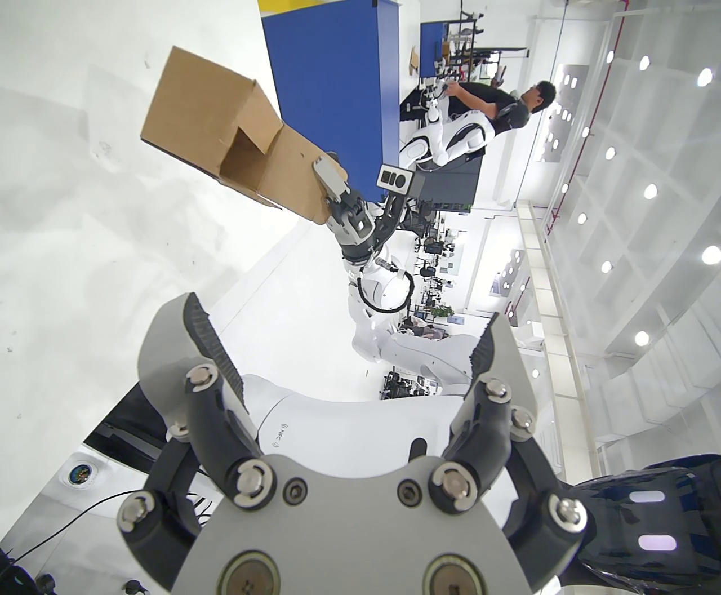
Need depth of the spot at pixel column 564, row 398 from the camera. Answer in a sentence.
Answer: The estimated depth of the spot at pixel column 564, row 398 from the camera is 5351 millimeters.
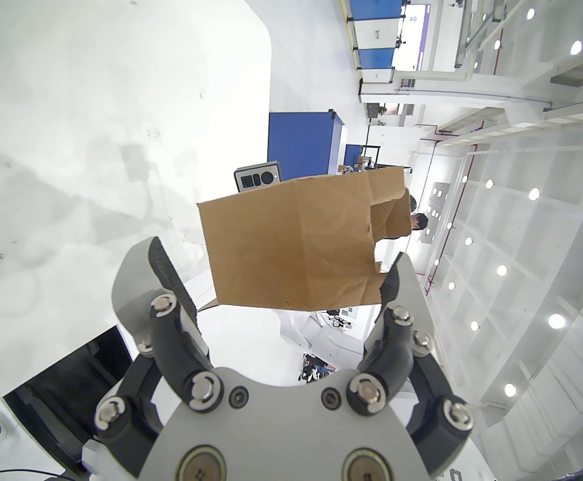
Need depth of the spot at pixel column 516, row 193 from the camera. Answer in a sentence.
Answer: The estimated depth of the spot at pixel column 516, row 193 from the camera is 4551 millimeters.
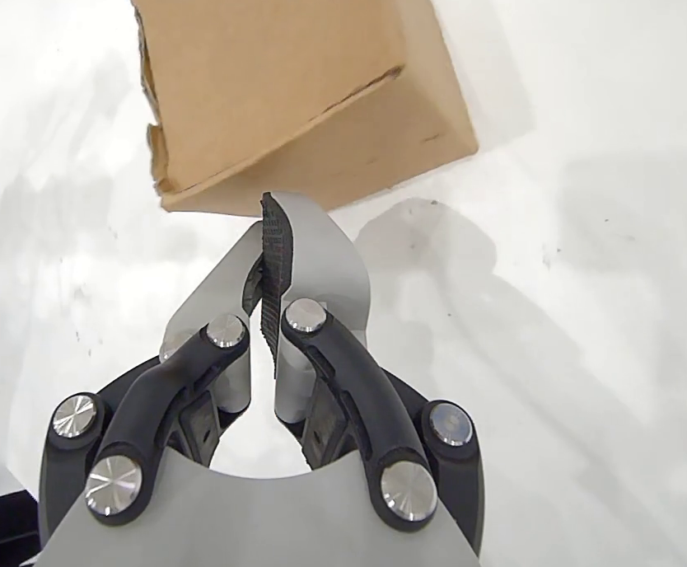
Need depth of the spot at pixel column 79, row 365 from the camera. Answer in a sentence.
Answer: The estimated depth of the spot at pixel column 79, row 365 from the camera is 293 millimeters.
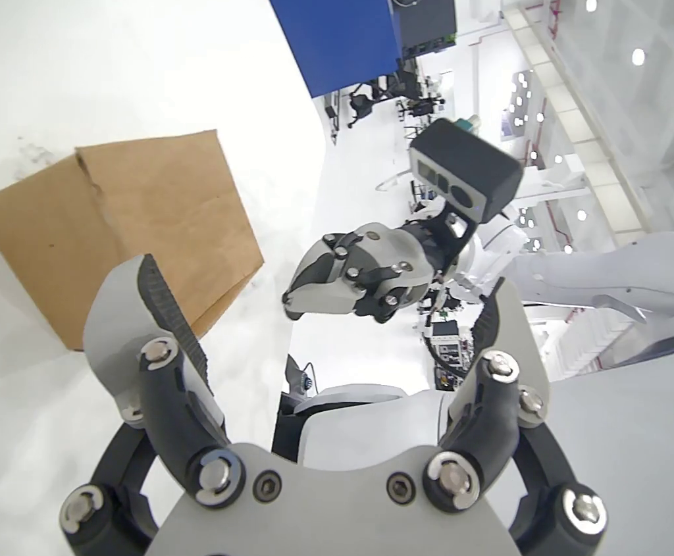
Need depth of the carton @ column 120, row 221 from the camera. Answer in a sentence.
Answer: The estimated depth of the carton @ column 120, row 221 from the camera is 116 millimeters.
